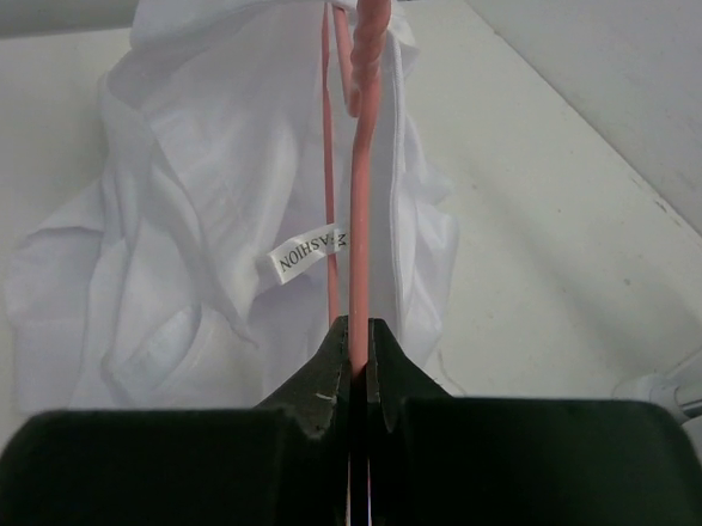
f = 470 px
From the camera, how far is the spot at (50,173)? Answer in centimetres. 35.7 cm
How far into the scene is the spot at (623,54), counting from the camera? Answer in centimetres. 53.6 cm
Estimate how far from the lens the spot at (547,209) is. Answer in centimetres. 48.5 cm
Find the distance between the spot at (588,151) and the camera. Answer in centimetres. 56.1 cm
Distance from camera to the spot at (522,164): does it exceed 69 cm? no
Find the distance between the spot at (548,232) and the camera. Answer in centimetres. 46.7 cm
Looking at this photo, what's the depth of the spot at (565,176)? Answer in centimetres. 52.3 cm
